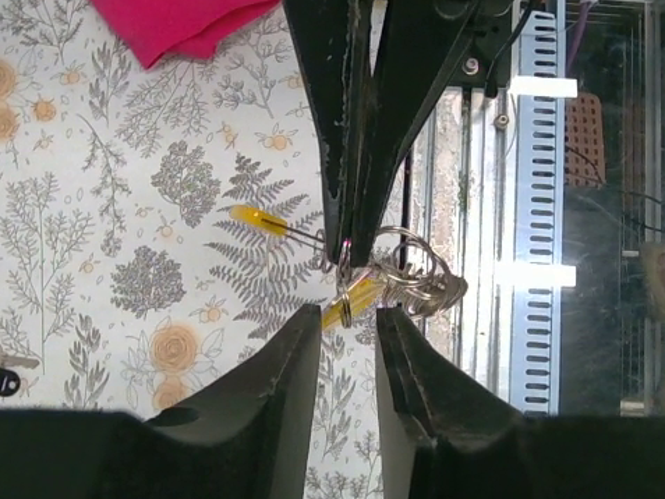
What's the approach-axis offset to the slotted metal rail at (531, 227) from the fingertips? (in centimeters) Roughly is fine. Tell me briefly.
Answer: About 22 cm.
